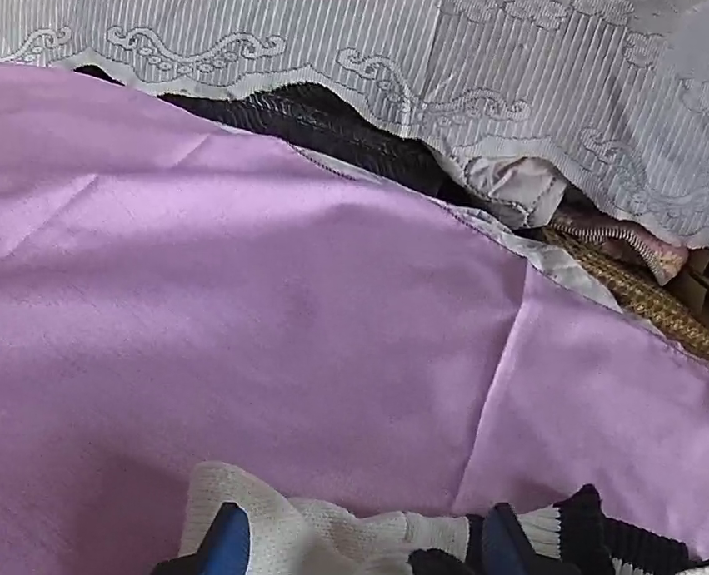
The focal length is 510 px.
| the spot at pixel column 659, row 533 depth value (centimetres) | 21.6 |
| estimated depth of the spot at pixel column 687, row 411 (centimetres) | 28.7 |
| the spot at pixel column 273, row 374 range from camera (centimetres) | 22.0 |
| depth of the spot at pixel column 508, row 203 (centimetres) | 45.6 |
